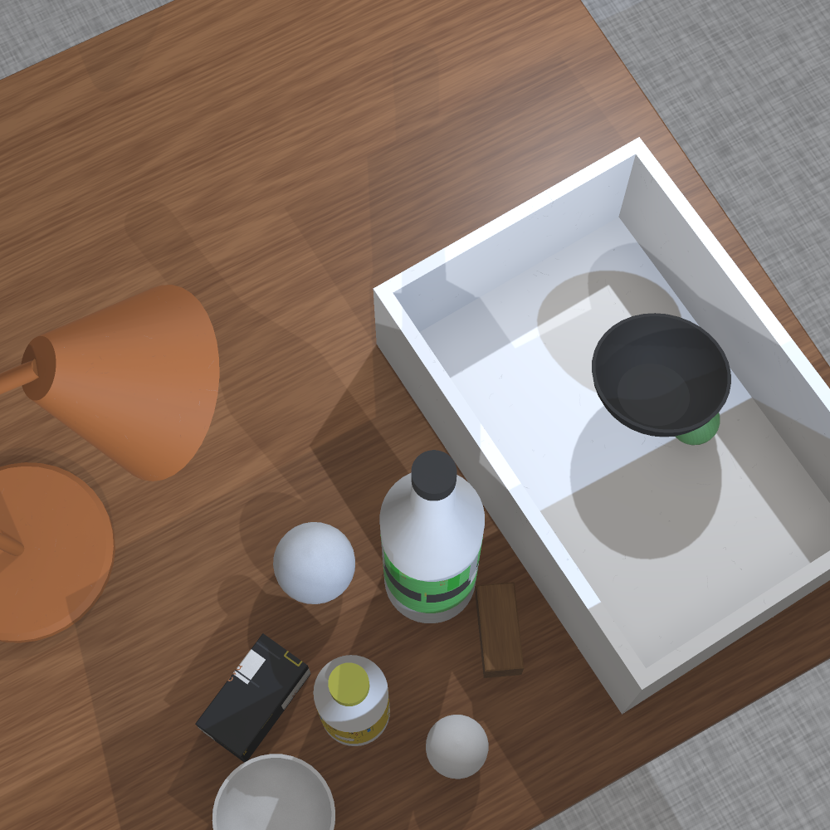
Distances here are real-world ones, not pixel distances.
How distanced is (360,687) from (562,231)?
0.452m

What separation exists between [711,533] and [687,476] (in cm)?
5.3

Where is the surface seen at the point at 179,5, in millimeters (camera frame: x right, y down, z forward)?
(-223, -388, 1500)

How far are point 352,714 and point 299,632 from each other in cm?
14.5

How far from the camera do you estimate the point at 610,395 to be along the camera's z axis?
131.4 centimetres

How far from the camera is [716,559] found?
132.0 cm

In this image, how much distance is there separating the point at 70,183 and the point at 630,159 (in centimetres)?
50.7

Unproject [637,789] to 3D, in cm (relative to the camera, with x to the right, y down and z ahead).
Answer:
(30.5, 51.5, 217.6)

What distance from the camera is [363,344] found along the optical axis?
4.549ft

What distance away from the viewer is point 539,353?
1381 millimetres

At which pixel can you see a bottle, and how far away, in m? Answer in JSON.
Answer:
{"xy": [431, 539], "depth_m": 1.104}

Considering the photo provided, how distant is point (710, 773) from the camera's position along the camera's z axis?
218.3 cm

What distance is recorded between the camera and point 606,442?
4.441ft

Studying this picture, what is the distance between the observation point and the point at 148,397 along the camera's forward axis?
977 mm

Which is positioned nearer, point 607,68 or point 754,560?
point 754,560

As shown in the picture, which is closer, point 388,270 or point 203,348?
point 203,348

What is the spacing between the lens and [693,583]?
1.313m

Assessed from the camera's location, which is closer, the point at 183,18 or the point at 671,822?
the point at 183,18
